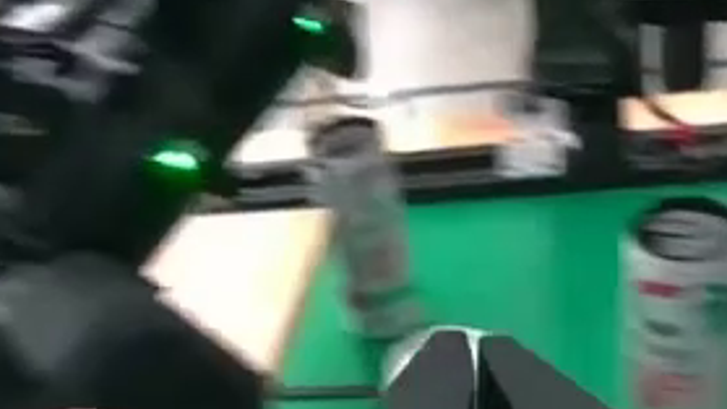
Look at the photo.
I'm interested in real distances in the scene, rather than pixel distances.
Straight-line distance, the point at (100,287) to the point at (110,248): 58mm.
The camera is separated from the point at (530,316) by 605mm.
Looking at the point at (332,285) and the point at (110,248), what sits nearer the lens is the point at (110,248).
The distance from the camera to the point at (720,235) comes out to 388mm.
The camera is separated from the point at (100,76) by 232mm.
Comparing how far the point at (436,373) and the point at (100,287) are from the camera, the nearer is the point at (436,373).
